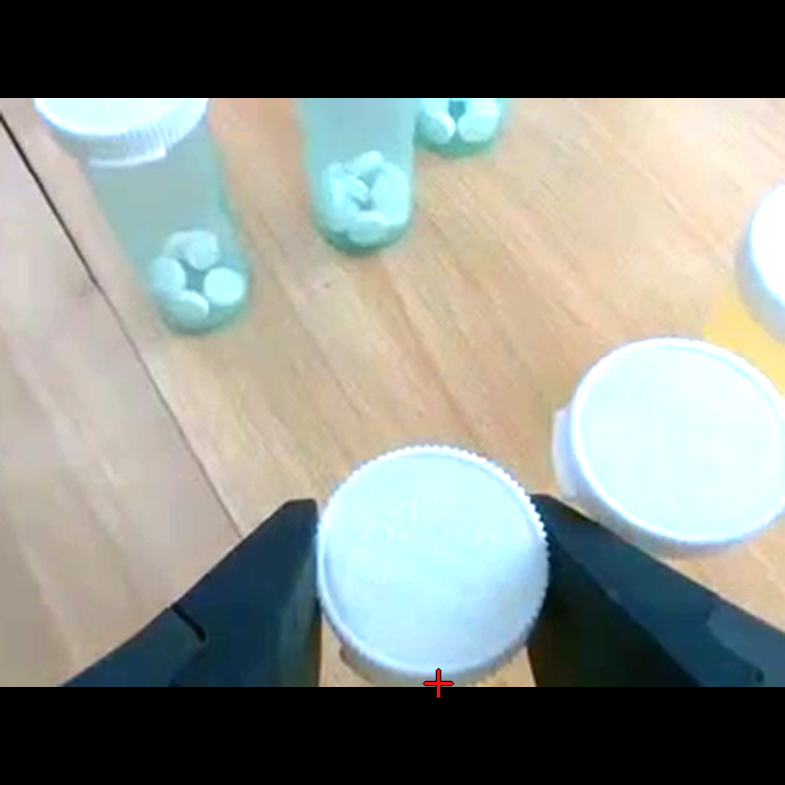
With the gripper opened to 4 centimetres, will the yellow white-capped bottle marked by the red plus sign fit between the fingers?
Yes
